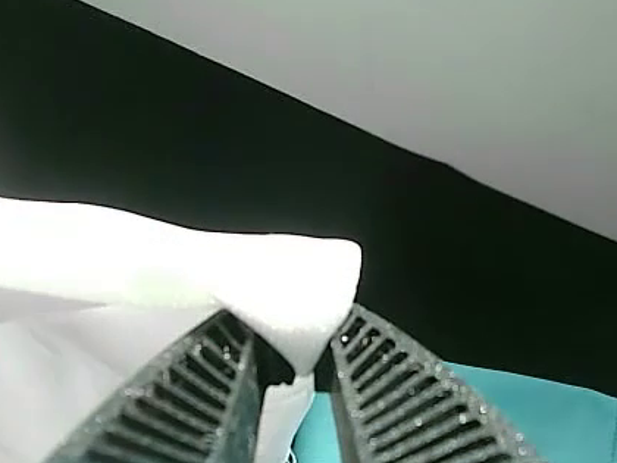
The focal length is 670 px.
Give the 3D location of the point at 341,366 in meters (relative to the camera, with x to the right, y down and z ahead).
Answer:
(0.005, 0.022, 0.109)

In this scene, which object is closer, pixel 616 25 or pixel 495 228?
pixel 616 25

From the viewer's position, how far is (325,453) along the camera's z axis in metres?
0.290

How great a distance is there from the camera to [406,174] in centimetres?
40.8

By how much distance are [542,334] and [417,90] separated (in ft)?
0.514

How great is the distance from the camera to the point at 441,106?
0.387 metres

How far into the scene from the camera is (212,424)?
9.6 centimetres

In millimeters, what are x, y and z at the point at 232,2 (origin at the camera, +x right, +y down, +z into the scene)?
(-43, -129, 370)

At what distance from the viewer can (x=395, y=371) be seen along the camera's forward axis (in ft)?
0.343

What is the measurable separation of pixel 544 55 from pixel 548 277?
13.9cm

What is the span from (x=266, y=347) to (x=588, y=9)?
26.1cm

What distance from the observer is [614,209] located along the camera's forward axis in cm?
41.6

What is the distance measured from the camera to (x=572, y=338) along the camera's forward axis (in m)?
0.386

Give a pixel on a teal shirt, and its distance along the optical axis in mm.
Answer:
[572,440], 327 mm

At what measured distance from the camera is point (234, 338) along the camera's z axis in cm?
11.6

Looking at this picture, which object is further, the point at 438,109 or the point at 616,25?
the point at 438,109

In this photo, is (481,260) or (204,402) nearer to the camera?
(204,402)

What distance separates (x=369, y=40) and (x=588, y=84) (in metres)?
0.118
